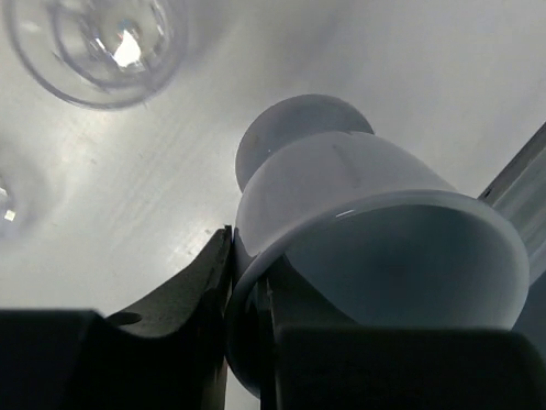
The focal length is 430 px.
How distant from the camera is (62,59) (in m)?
0.28

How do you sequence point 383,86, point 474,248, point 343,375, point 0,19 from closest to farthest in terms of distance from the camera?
point 343,375 → point 474,248 → point 0,19 → point 383,86

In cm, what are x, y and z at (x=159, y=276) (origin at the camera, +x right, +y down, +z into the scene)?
(-8.9, 5.6, 34.0)

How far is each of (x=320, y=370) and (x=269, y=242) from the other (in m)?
0.08

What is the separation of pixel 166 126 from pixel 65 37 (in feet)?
0.28

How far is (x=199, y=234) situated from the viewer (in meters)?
0.33

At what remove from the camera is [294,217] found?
4.41 inches

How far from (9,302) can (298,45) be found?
29.2 centimetres

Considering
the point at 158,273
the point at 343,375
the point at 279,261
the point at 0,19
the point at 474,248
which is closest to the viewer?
the point at 343,375

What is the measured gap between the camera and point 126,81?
0.29 meters

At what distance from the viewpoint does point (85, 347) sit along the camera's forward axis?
3.2 centimetres

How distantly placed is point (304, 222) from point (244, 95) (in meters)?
0.22

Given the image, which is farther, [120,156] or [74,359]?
[120,156]

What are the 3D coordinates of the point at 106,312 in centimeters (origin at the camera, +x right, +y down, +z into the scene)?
(-13.4, 8.6, 34.4)

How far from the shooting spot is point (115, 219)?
32.0 centimetres

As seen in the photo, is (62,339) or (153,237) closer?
(62,339)

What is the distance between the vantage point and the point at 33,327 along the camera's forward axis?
0.109ft

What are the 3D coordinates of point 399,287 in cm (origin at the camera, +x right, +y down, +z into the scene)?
(4.6, 3.0, 15.9)

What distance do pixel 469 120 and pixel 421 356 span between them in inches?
13.57

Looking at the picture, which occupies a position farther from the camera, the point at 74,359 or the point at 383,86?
the point at 383,86

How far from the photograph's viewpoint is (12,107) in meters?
0.28

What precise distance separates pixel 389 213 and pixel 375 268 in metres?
0.02

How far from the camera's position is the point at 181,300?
8.5cm
